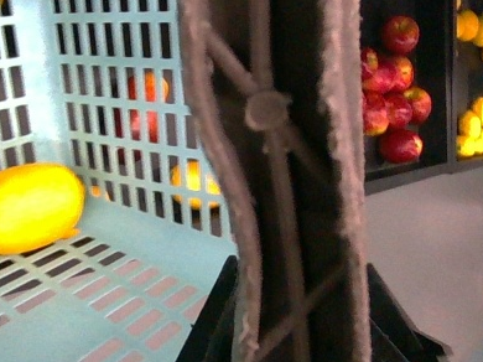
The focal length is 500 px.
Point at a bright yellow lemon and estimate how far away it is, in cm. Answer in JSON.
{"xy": [24, 210], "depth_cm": 31.0}
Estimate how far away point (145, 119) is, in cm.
31.4
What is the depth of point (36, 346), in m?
0.256
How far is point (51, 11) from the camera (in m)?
0.331
